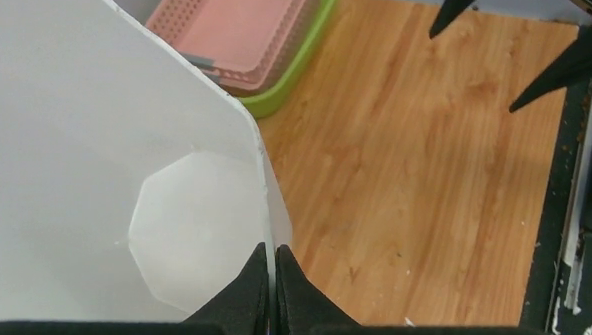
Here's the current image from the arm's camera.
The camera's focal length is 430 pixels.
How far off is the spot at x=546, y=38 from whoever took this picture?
71.8 cm

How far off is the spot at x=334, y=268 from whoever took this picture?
57.3 cm

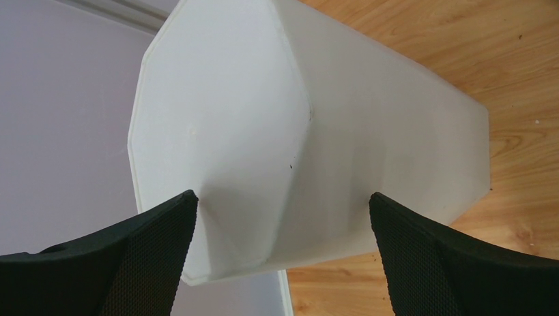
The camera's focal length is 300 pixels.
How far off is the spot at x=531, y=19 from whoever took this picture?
28.5 cm

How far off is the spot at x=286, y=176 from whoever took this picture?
11.1 cm

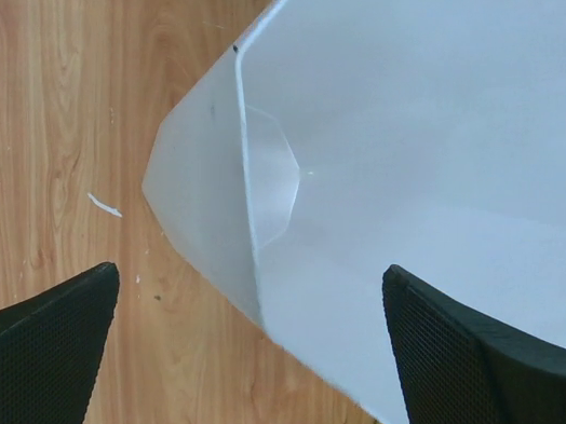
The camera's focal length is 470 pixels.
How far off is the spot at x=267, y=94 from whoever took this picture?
41.9 cm

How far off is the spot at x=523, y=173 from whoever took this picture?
28.2 cm

